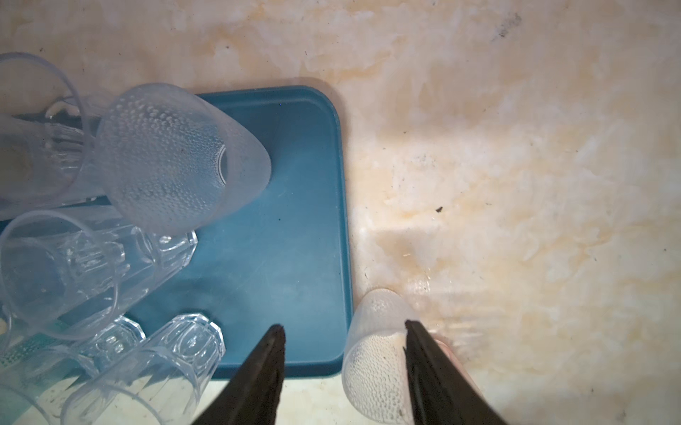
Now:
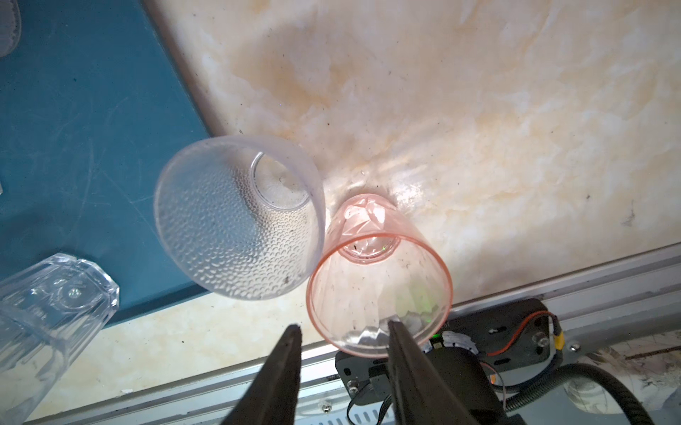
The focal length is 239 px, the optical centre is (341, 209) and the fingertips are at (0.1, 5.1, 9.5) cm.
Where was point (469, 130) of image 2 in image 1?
[516, 321]
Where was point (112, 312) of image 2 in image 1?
[214, 368]
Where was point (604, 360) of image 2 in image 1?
out of view
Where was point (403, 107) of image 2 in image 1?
[476, 294]
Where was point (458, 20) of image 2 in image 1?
[522, 258]
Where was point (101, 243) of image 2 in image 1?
[233, 316]
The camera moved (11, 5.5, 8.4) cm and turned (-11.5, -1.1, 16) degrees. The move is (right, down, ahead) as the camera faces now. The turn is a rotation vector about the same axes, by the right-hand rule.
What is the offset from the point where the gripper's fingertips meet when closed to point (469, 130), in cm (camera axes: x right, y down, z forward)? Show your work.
In image 1: (516, 321)
Lens distortion: small, but non-square pixels can throw off triangulation
Depth ≈ 16.8 cm
Right of the camera ≈ 9.0 cm
Down from the camera ≈ -5.2 cm
Offset = (right, down, depth) − fingertips = (9.0, -5.2, 16.8) − (0.1, 5.1, 9.5) = (8.9, -10.3, 7.3) cm
Is that point where the fingertips would close? no
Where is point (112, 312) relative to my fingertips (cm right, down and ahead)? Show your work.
In image 1: (214, 368)
Lens distortion: small
Without the rotation = (214, 368) rotated by (11.5, 1.1, -16) degrees = (270, 329)
Shift in x = 270 − 112 = 158 px
Pixels from centre = 270 − 341 = -71 px
Depth = (focal length × move right − pixels from centre × move ahead) ÷ shift = (239 × 11 − (-71) × 8.4) ÷ 158 = (2629 − (-596.4)) ÷ 158 = 3225.4 ÷ 158 = 20.4 cm
Right of the camera ≈ -19.7 cm
Down from the camera ≈ 8.2 cm
Offset = (right, down, depth) − fingertips = (-19.7, 8.2, 20.4) − (0.1, 5.1, 9.5) = (-19.8, 3.1, 10.9) cm
Is that point where the fingertips would close? no
